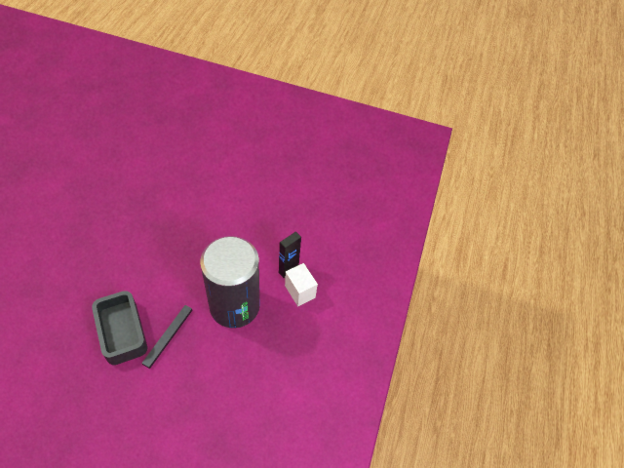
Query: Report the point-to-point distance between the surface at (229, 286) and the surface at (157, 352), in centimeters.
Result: 15 cm
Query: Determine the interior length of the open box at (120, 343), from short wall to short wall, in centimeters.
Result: 7 cm
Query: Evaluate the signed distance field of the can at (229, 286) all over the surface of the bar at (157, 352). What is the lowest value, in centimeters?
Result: 2 cm
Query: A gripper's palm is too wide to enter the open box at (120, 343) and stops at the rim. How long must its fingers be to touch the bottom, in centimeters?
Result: 2 cm
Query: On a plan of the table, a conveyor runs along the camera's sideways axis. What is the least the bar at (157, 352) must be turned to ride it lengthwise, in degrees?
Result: 62°
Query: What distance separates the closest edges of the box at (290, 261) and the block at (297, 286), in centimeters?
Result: 1 cm
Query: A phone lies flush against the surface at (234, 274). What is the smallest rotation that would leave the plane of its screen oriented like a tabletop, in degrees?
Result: 1°
